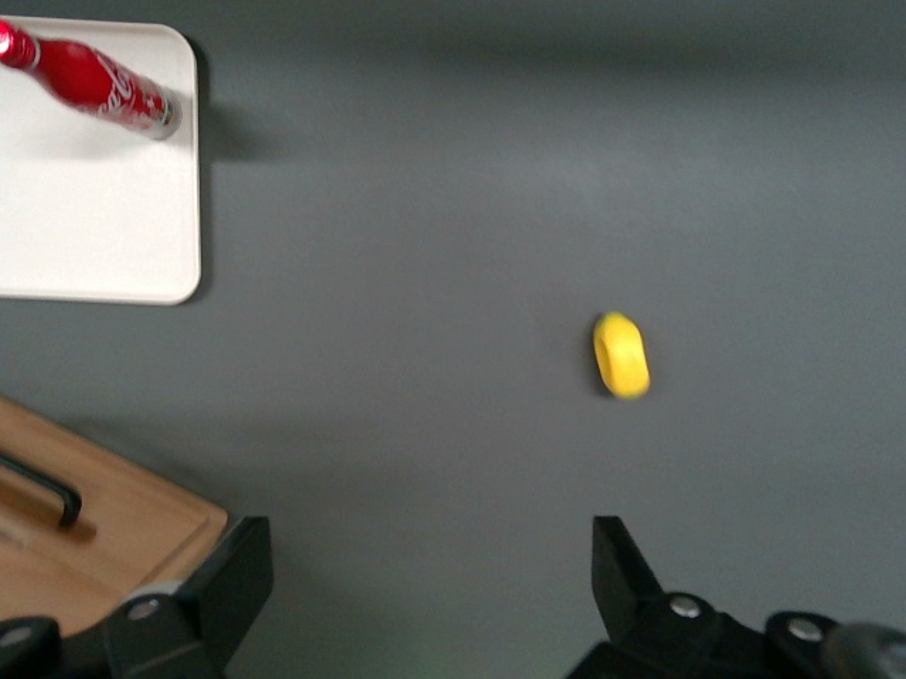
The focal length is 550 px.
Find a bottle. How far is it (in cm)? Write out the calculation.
Position in the image: (74, 71)
Opposite edges: (72, 107), (99, 51)
Apparent span = sqrt((99 - 72)^2 + (107 - 51)^2) = 62 px
Actual span: about 4.9 cm
Distance from the camera = focal length * actual span / apparent span = 550 * 4.9 / 62 = 43.5 cm
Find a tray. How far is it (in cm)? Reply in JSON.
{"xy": [99, 198], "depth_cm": 54.6}
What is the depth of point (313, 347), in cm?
57.0
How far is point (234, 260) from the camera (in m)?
0.557
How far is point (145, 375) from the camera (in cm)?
57.1
